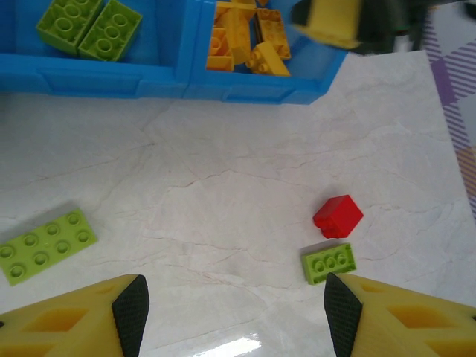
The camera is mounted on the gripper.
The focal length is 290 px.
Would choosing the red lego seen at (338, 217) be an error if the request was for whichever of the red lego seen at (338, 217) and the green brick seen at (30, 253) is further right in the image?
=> No
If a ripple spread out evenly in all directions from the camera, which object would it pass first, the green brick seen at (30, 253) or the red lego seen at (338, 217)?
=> The green brick
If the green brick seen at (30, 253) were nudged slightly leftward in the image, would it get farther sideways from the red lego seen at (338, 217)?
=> Yes
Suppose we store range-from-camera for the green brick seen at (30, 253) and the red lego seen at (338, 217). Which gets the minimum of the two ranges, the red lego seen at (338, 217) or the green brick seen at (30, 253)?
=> The green brick
